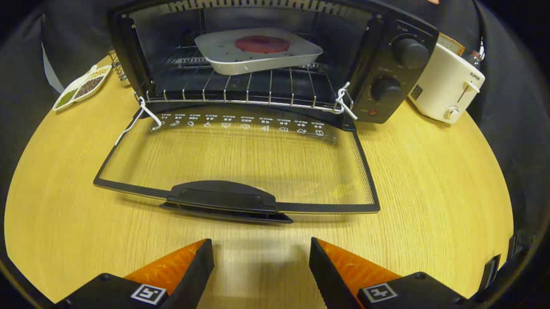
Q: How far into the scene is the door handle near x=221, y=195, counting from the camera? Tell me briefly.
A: Looks like 15 centimetres.
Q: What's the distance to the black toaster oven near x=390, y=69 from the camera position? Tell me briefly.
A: 16 centimetres or so.
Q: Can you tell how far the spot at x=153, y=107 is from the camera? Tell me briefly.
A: Roughly 20 centimetres.
